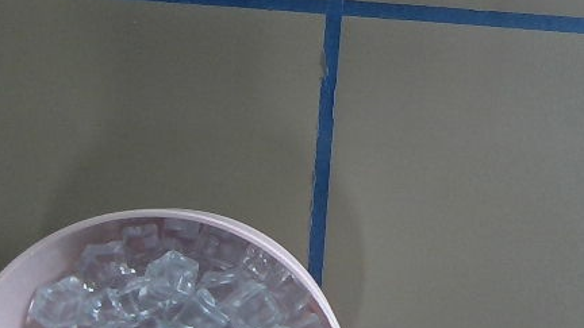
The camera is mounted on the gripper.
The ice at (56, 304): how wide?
That'd be about 2.3 cm.
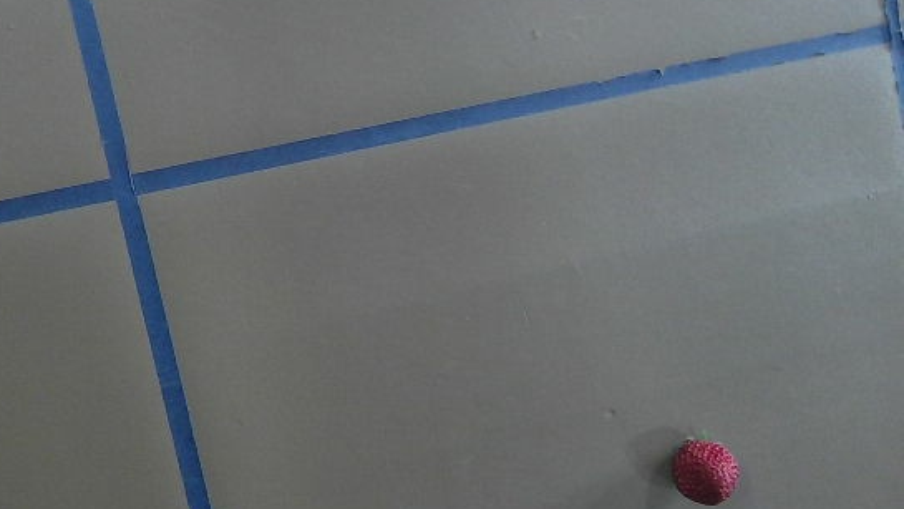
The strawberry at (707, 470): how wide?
That'd be about 2.9 cm.
